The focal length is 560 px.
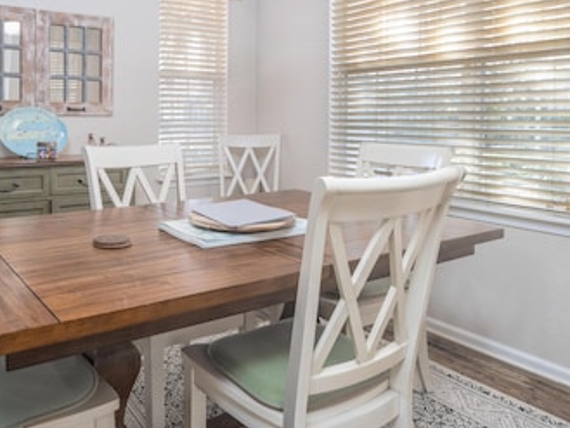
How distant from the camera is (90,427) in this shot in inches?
49.6

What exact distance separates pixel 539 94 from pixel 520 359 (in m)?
1.18

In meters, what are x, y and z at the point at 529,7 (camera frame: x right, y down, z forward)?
(1.04, -0.90, 2.57)

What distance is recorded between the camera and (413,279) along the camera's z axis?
1.41 m

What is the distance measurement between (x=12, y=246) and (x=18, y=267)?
0.22 meters

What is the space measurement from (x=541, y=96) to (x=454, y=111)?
427 millimetres

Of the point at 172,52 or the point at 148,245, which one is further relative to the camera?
the point at 172,52

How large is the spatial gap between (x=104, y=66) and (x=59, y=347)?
280 cm

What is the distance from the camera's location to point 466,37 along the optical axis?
2.81m

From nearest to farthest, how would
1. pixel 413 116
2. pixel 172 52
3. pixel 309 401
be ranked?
pixel 309 401 → pixel 413 116 → pixel 172 52

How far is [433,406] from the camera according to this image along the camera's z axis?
2307 millimetres

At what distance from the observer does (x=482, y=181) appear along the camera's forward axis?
9.24ft

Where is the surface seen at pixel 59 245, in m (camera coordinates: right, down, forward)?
(-0.62, 0.09, 1.48)

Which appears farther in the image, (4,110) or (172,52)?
(172,52)

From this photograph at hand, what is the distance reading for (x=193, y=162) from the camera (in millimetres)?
3952

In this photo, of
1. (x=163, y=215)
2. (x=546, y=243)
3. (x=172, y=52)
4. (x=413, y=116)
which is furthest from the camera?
(x=172, y=52)

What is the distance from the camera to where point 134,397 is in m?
2.22

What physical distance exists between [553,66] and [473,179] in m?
0.60

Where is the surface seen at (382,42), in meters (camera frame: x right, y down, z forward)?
(0.53, -0.97, 3.21)

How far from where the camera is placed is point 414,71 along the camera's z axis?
3.08 metres

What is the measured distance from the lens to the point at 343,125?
3521 millimetres

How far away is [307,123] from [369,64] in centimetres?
63

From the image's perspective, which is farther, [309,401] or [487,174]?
[487,174]
